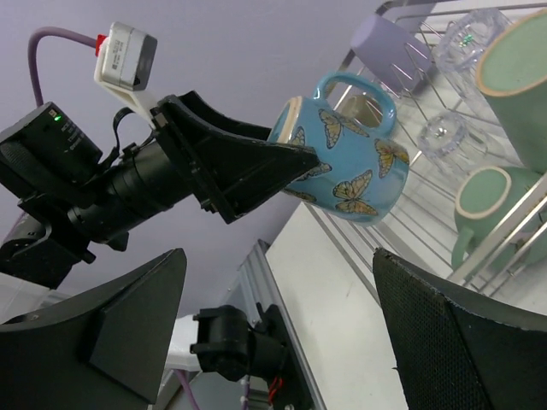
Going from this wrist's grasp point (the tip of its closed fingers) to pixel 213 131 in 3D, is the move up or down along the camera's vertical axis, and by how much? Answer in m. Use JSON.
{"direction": "up", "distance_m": 0.072}

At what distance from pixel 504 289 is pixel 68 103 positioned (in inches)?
25.58

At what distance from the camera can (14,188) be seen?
0.241 meters

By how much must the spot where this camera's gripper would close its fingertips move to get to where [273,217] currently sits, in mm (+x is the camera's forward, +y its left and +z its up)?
(613, 15, 2)

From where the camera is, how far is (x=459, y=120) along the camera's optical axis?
0.318 meters

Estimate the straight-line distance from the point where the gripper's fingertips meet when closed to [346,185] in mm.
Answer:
140

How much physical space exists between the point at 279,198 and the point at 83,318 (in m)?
0.672

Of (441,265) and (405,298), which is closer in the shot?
(405,298)

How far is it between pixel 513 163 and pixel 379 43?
240 millimetres

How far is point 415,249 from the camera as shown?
407 mm

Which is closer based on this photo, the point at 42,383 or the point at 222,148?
the point at 42,383

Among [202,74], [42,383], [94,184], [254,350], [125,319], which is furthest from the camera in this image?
[202,74]

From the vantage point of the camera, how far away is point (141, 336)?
0.336ft

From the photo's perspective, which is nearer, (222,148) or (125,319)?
(125,319)

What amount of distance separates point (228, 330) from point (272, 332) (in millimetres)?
131

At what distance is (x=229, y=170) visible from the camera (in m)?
0.243

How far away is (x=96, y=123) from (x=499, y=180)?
1.923 ft

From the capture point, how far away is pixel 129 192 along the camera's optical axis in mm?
259

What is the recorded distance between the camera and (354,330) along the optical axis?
438 mm

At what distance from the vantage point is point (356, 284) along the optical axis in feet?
1.533

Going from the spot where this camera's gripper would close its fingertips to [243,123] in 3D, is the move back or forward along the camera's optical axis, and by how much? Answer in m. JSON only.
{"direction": "forward", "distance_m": 0.106}

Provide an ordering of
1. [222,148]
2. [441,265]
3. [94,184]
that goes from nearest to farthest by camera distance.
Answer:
[222,148] < [94,184] < [441,265]

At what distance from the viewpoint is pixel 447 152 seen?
0.329 m

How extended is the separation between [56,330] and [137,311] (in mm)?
35

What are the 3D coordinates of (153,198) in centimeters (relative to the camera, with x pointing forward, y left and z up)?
(26.3, 10.0, 0.9)

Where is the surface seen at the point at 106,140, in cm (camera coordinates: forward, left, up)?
(58.2, 30.4, 12.2)

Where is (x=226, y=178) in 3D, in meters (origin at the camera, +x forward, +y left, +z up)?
(0.245, 0.039, 0.023)
